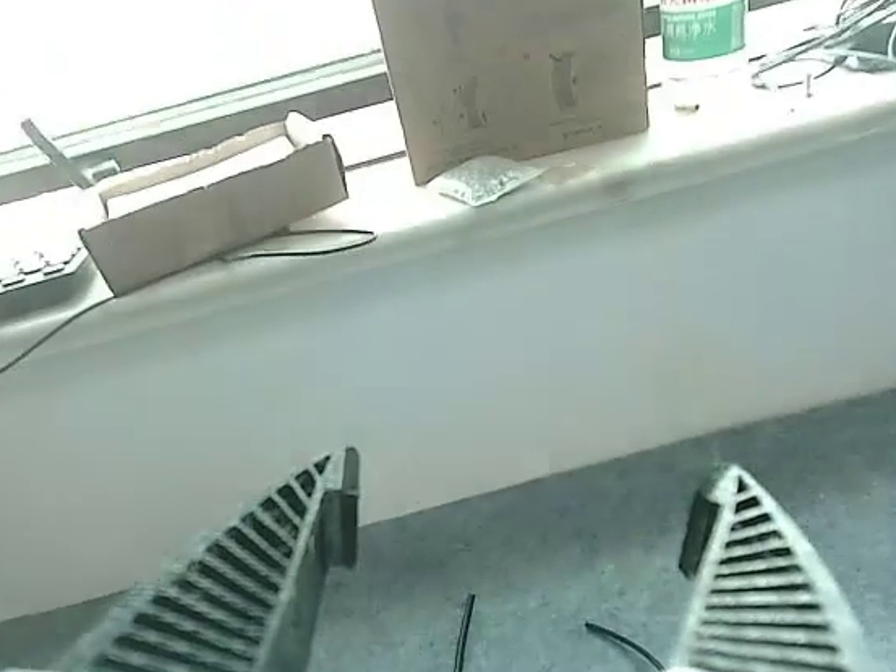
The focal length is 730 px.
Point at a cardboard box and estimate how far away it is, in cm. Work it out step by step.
Location: (217, 209)
Edges: (87, 247), (333, 149)
Size in the image = sqrt((333 - 87)^2 + (247 - 149)^2) = 265 px
Real size: about 17.0 cm
Depth = focal length * real size / size in the image = 730 * 17.0 / 265 = 46.8 cm
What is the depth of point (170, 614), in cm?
8.4
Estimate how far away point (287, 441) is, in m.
0.60
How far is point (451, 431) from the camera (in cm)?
61.2
